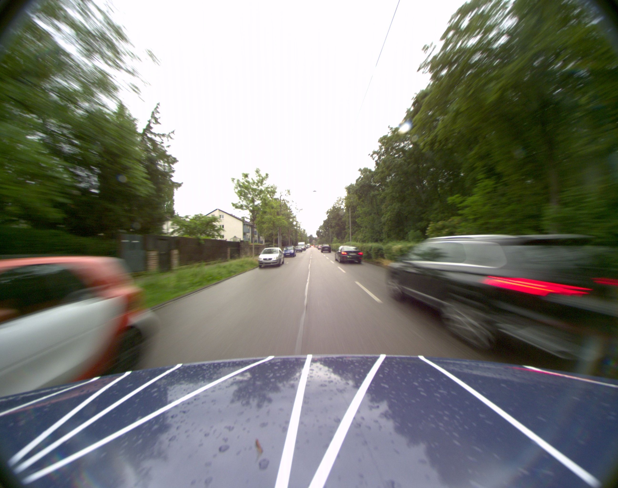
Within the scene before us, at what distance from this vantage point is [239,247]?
26658 millimetres

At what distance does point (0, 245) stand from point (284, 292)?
802 cm

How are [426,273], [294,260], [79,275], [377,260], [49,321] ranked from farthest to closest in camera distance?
[294,260], [377,260], [426,273], [79,275], [49,321]

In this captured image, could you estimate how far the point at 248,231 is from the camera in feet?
199

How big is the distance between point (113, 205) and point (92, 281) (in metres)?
10.0

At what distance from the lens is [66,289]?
223 centimetres

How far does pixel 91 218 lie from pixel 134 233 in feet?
6.05

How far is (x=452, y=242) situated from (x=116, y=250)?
70.9ft

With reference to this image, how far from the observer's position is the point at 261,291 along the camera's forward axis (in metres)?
8.03

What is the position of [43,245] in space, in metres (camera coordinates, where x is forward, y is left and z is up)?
(6.95, 8.54, 0.03)

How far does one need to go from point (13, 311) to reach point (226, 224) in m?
62.3

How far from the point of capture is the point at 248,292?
7.88m

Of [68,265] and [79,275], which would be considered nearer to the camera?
[79,275]

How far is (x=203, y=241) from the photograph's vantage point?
1678 cm

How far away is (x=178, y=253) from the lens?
542 inches

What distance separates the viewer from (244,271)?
45.2 feet

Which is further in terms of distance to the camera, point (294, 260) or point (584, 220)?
point (294, 260)

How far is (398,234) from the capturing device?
32136mm

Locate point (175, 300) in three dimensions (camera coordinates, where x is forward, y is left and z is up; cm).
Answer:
(694, 430, -171)

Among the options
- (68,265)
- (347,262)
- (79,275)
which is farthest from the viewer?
(347,262)

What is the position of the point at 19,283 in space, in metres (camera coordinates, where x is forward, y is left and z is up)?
(1.85, 2.48, -0.32)

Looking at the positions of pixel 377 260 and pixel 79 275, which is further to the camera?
pixel 377 260

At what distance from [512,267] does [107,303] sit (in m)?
4.84
